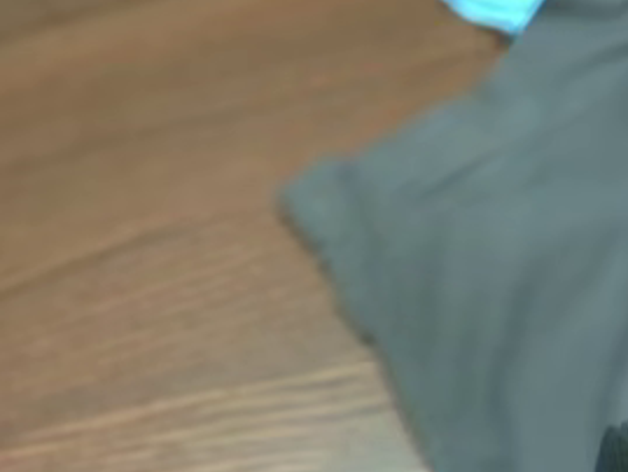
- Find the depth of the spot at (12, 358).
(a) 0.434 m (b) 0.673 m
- a
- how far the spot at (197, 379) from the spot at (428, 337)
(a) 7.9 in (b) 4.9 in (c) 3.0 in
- b
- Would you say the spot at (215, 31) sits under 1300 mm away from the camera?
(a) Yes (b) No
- a
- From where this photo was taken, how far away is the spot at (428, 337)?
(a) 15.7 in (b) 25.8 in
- a
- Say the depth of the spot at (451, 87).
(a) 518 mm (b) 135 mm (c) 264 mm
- a
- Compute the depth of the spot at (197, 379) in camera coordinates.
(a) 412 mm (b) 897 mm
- a
